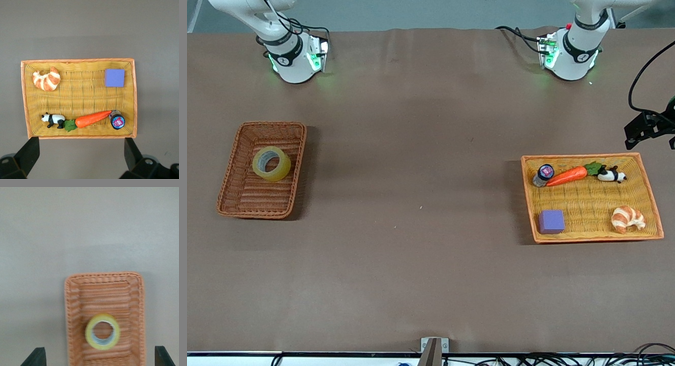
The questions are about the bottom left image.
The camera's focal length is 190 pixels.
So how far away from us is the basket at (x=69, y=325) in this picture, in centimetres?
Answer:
Approx. 59.4 centimetres.
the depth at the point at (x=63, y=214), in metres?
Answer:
Approx. 0.633 metres.
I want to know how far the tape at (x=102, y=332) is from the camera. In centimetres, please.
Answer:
Approx. 64.0 centimetres.
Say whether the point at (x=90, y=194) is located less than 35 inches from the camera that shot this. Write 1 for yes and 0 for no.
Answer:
1
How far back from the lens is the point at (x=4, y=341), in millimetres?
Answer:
Approx. 668 millimetres.
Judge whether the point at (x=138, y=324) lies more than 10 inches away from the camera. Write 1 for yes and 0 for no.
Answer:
1
